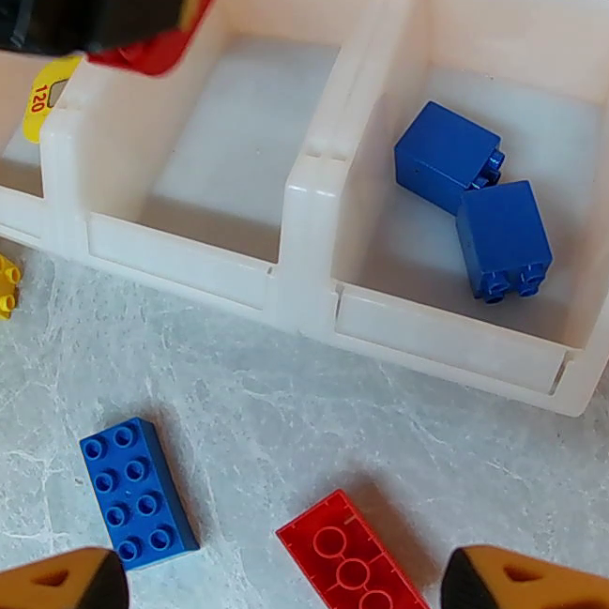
Question: To give the blue brick at x=144, y=513 more sideways clearance from the red lego at x=357, y=577, which way should the blue brick at x=144, y=513 be slid in the image, right or left? Return JSON.
Answer: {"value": "left"}

Question: Would the blue brick at x=144, y=513 be in the half of this photo touching the neighbouring image if the neighbour went on the right? Return JSON.
Answer: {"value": "no"}

Question: Of left or right, which half of the picture contains the dark blue lego at x=448, y=157? Return JSON.
Answer: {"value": "right"}

Question: Which of the image's two halves, left or right, should you print if you want the dark blue lego at x=448, y=157 in the print? Return JSON.
Answer: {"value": "right"}

